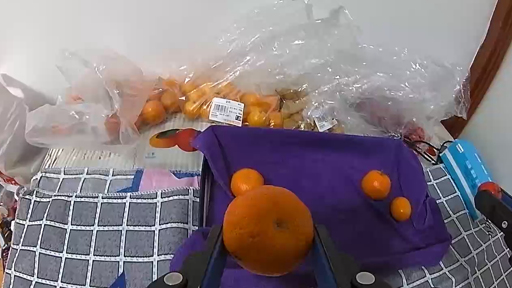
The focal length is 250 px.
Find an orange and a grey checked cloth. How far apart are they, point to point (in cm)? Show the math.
Orange: at (266, 223), depth ≈ 9.9 cm
Grey checked cloth: at (77, 234), depth ≈ 23.0 cm
Gap in the image plane ≈ 23.8 cm
Depth gap = 23.0 − 9.9 = 13.1 cm
Total distance = √(gap in the image plane² + depth gap²) = √(23.8² + 13.1²) = 27.2 cm
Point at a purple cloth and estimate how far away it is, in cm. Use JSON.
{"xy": [325, 169], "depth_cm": 36.0}
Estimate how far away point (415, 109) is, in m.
0.361
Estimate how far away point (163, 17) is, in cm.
33.2
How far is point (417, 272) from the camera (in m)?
0.267
